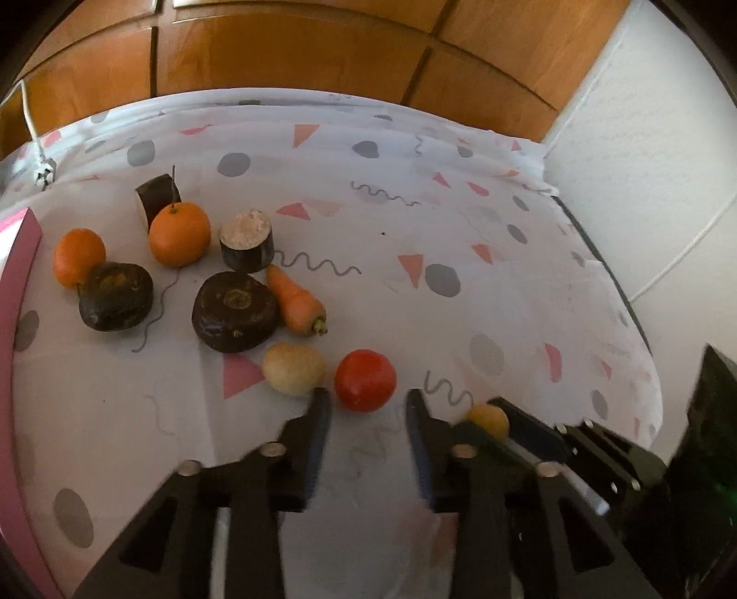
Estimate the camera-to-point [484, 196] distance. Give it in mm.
306mm
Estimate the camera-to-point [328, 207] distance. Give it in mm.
206mm
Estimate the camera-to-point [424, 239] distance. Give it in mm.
220mm
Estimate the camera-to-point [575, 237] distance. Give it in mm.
375mm
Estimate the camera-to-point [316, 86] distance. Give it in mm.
299mm
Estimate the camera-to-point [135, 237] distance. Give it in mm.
139mm
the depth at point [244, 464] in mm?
71mm
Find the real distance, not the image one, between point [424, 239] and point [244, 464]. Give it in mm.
202mm
